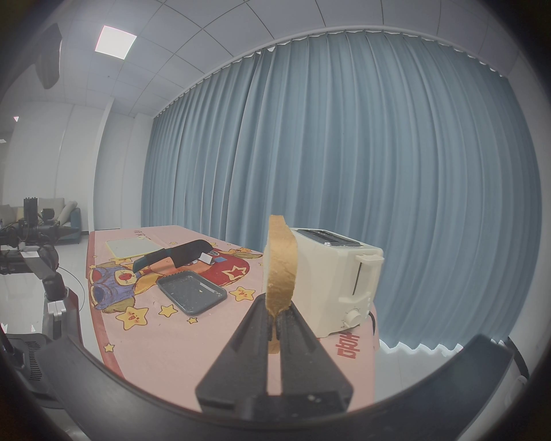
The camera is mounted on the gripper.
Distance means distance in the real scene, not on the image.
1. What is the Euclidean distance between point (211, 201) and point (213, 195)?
0.065 m
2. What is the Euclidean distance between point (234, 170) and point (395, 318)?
1.780 m
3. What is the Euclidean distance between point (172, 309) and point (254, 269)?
0.277 m
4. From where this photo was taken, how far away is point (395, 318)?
0.775 m
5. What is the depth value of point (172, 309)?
0.227 m
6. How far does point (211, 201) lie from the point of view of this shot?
1.465 m
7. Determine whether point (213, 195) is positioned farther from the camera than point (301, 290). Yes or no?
Yes
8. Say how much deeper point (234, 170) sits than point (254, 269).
0.819 m
